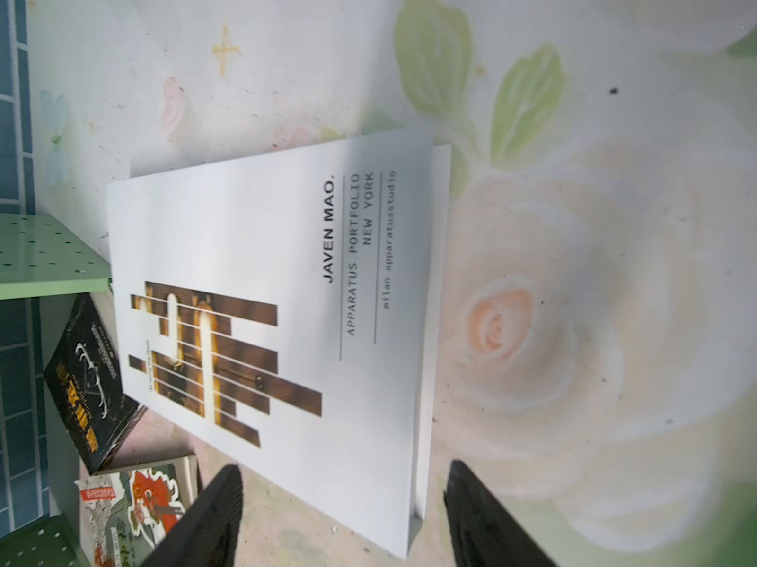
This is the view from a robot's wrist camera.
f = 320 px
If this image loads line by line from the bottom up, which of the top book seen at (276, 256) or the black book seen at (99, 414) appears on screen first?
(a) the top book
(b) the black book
b
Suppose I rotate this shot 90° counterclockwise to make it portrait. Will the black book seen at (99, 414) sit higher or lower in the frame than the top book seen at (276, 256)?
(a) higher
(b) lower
b
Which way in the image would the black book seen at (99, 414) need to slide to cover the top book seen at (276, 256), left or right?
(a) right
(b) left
a
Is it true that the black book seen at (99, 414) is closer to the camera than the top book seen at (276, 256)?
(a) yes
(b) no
b
